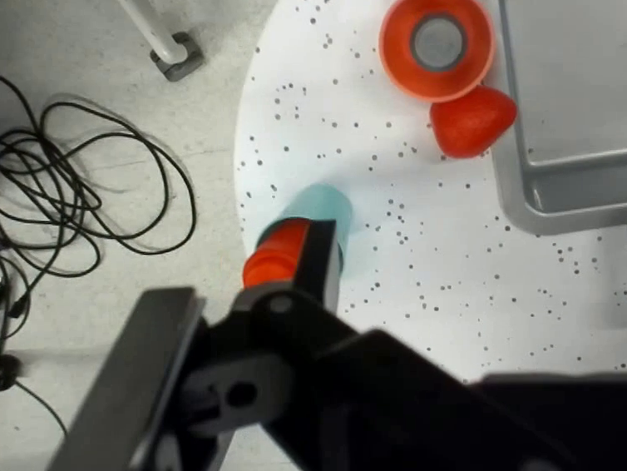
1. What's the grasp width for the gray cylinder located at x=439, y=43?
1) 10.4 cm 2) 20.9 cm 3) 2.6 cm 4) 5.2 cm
3)
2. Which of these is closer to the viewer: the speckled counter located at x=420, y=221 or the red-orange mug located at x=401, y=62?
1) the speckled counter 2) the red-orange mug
2)
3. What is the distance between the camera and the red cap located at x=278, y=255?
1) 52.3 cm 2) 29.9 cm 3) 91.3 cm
2)
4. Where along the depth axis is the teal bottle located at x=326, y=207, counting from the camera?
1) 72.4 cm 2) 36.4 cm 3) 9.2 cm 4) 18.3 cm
2)
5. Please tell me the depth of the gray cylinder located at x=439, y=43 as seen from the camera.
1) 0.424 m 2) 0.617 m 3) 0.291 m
3)
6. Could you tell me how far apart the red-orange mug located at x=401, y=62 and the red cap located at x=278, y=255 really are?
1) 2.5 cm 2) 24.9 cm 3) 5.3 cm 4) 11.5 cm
4)
